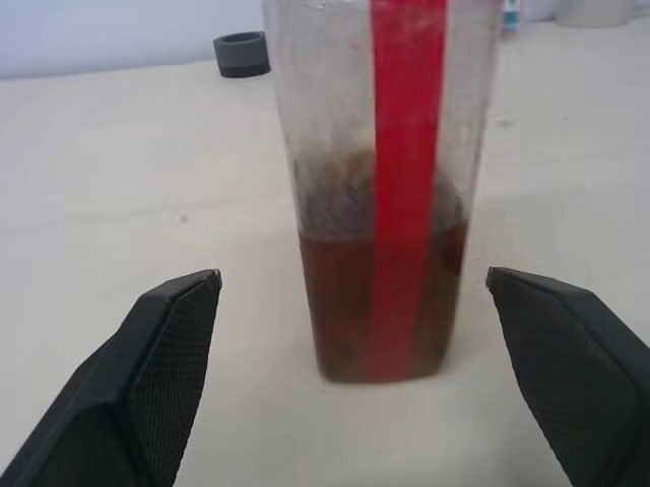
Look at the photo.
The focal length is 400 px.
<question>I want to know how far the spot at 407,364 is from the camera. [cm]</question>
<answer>13.1</answer>
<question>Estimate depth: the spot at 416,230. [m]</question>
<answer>0.102</answer>
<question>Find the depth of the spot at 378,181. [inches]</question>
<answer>3.8</answer>
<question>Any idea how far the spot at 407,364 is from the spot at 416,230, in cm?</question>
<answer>5.1</answer>
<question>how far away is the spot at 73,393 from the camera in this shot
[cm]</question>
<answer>5.9</answer>
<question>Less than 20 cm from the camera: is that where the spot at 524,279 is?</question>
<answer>Yes.</answer>
